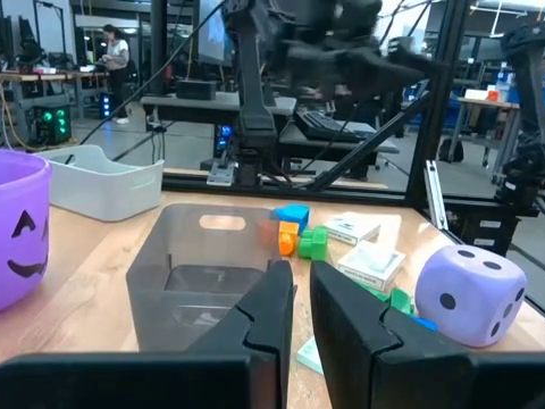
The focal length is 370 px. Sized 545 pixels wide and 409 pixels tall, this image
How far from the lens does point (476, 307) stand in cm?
35.7

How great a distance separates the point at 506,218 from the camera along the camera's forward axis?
79.8 centimetres

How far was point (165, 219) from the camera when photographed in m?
0.425

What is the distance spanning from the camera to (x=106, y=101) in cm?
450.7

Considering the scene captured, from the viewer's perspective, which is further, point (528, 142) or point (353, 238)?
point (528, 142)

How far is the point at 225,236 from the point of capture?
467mm

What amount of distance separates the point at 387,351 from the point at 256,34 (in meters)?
0.766

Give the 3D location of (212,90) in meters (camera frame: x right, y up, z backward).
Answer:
(-0.189, 0.361, -1.162)

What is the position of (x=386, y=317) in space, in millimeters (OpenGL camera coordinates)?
(22, -21, -70)

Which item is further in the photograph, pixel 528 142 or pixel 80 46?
pixel 80 46

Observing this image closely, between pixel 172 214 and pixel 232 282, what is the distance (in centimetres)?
11.0

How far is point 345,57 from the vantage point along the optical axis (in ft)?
1.371

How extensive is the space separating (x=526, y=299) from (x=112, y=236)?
56.5cm

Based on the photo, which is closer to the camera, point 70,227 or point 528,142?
point 70,227

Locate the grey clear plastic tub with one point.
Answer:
(192,267)

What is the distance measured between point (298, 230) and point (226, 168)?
14.76 inches

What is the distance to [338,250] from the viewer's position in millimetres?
560

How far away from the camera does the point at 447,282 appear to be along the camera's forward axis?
0.373m
